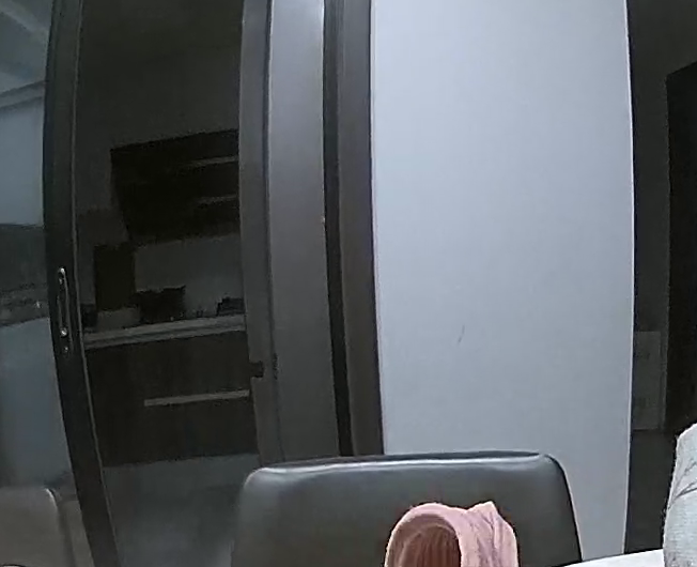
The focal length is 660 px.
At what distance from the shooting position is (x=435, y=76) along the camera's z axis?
1381mm

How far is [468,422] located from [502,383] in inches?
4.49

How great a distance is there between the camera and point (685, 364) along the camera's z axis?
314.1cm

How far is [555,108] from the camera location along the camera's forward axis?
4.528 ft

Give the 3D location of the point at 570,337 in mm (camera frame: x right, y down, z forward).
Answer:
(488, 111, 1397)

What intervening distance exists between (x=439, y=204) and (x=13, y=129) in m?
1.083

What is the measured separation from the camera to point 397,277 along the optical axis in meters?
1.397

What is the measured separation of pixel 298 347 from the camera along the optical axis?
1.572 meters

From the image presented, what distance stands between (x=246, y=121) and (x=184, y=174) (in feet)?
6.413

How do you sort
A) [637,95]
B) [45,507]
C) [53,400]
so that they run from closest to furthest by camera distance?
[45,507] < [53,400] < [637,95]

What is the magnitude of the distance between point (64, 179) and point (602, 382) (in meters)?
1.353

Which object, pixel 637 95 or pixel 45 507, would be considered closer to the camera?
pixel 45 507

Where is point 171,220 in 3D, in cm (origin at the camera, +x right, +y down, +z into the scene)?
(-96.9, -37.5, 352.8)

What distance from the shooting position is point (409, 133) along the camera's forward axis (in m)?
1.386

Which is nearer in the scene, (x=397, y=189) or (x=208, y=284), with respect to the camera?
(x=397, y=189)

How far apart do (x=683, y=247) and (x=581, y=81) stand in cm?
222.0

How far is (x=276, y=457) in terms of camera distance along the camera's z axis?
165.1 cm

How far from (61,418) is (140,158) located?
2.236 m

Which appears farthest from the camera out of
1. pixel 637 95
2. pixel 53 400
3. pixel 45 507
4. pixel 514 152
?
pixel 637 95

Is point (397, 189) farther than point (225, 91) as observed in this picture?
No

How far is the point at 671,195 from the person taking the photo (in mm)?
3316

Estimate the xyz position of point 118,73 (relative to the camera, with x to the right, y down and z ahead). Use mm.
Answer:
(-1302, -1220, 3405)

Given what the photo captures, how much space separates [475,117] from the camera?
1.382 m
